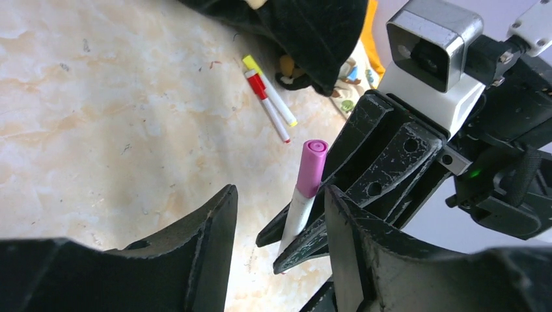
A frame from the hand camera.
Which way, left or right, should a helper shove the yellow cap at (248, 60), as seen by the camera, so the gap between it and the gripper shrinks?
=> right
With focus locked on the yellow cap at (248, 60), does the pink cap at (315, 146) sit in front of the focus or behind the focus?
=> in front of the focus
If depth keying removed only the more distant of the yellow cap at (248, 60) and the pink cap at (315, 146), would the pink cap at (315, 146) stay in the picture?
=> yes
